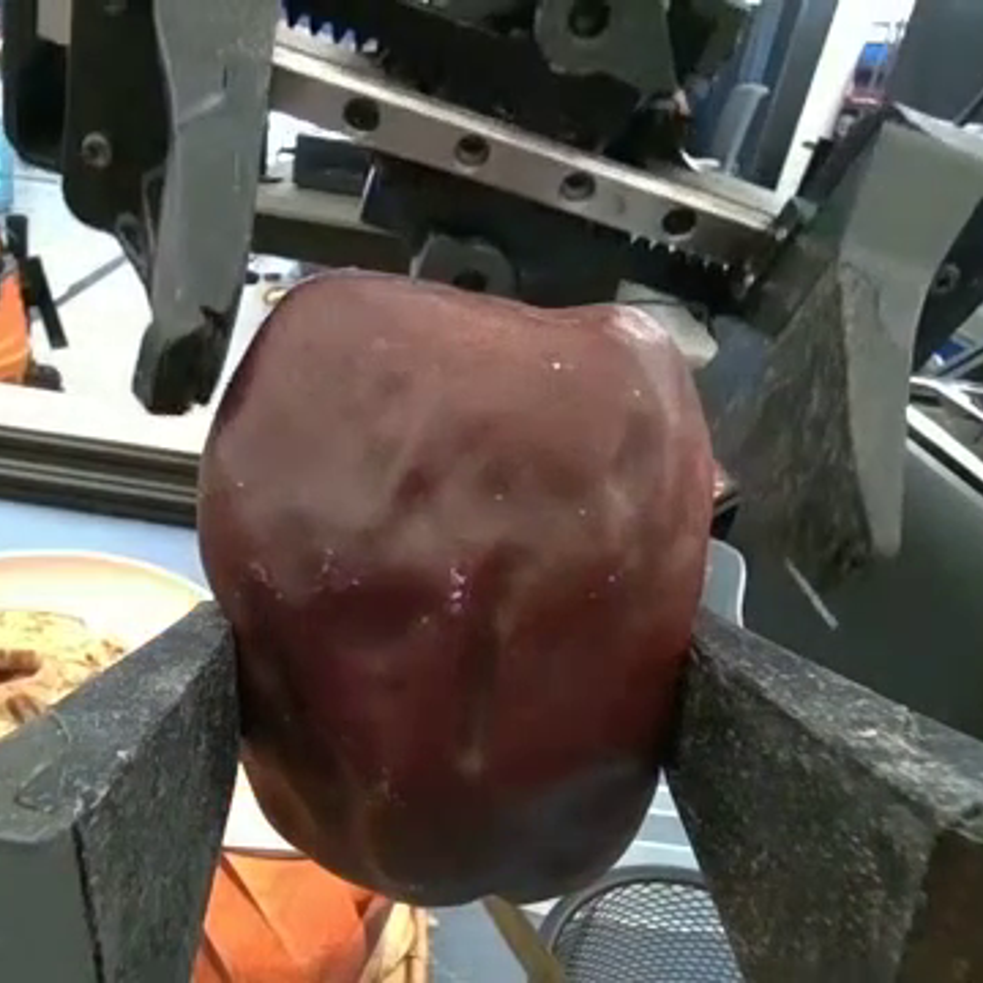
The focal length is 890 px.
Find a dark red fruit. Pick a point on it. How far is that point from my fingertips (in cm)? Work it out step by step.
Where the fingertips would meet: at (452, 654), depth: about 11.0 cm
Dark red fruit: at (457, 473), depth: about 8.7 cm
Ahead = object depth - fingertip depth = 8.7 - 11.0 = -2.3 cm
Right of the fingertips: about -0.1 cm
Down from the fingertips: about -2.2 cm
Straight-line distance = sqrt(ahead^2 + right^2 + down^2) = sqrt((-2.3)^2 + (-0.1)^2 + (-2.2)^2) = 3.2 cm
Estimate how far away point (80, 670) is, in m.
0.38
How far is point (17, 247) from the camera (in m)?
2.60
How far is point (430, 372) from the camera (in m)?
0.09
